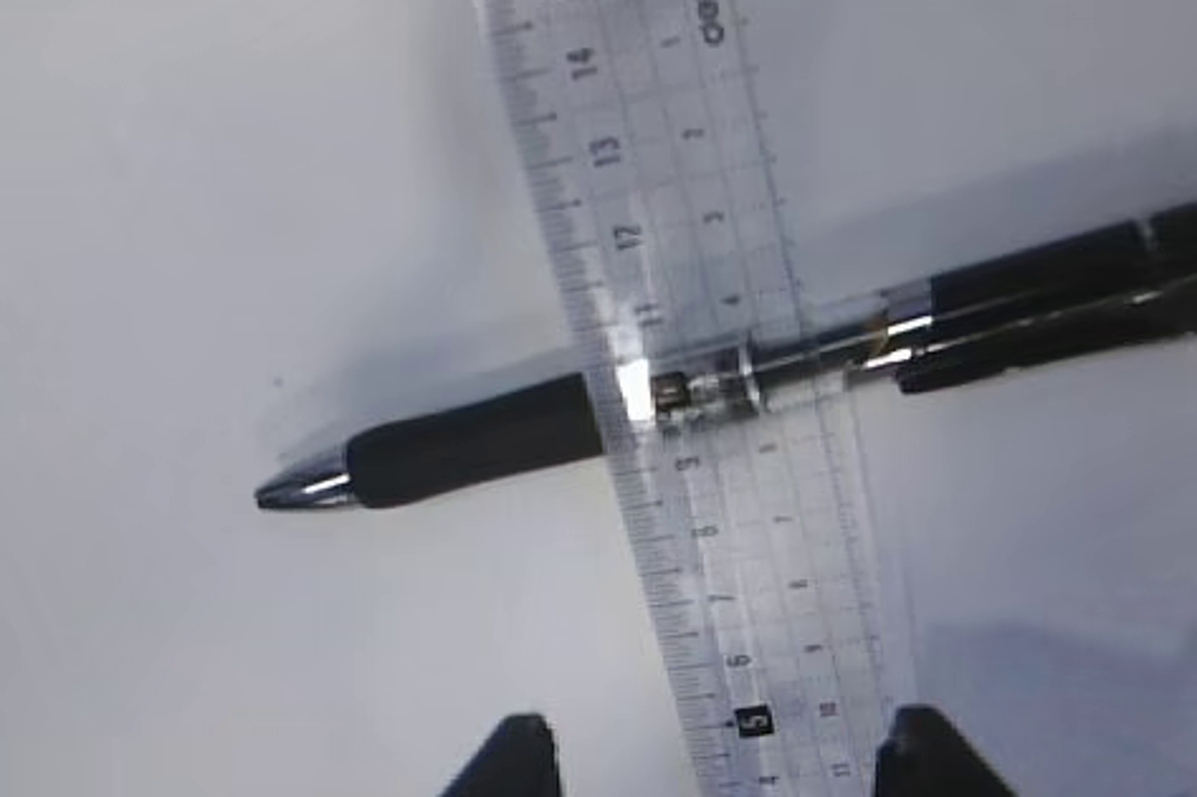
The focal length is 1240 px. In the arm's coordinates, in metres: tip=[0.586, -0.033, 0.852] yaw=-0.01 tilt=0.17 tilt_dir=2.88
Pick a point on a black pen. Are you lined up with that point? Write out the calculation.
Black pen: pixel (795, 373)
Where the gripper would land: (764, 542)
Error right in the image ≈ 0.004 m
Error up in the image ≈ 0.024 m
Image right, in the arm's axes = (cos(yaw), sin(yaw)) = (cos(-0.01), sin(-0.01)) = (1.000, -0.010)
Image up, in the arm's axes = (-sin(yaw), cos(yaw)) = (0.010, 1.000)
Move = error right × image right + error up × image up = 0.004 × (1.000, -0.010) + 0.024 × (0.010, 1.000) = (0.004, 0.024) m
Target = tip + move = (0.586, -0.033) + (0.004, 0.024) = (0.590, -0.009) m
Distance to move = √(0.004² + 0.024²) = 0.024 m
Lined up (within 0.02 m)? 0.024 ≥ 0.02, so no
